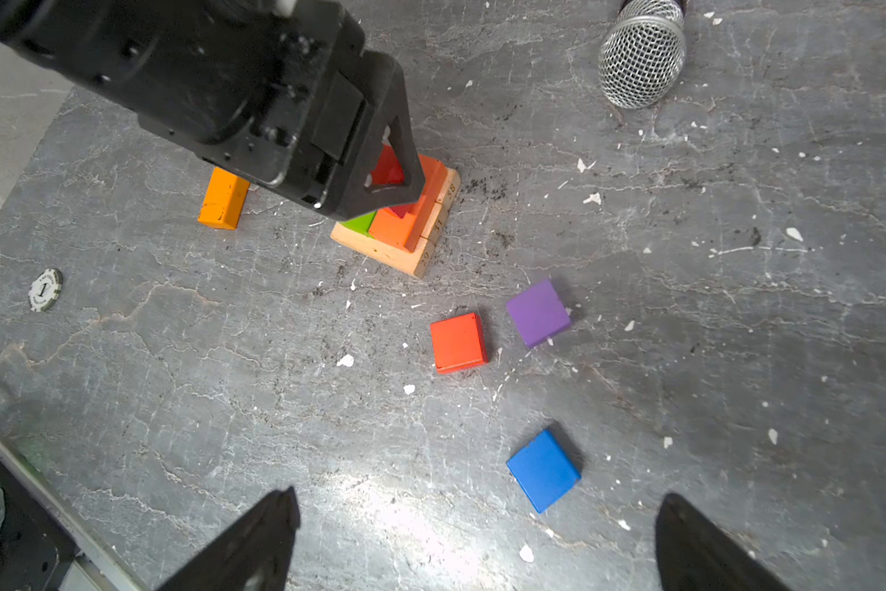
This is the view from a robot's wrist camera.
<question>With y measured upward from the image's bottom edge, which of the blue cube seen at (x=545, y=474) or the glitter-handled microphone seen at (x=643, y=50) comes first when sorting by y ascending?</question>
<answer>the blue cube</answer>
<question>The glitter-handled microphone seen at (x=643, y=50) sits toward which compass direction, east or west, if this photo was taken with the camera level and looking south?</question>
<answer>west</answer>
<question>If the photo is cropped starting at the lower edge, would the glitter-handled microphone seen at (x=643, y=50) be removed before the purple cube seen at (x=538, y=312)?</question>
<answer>no</answer>
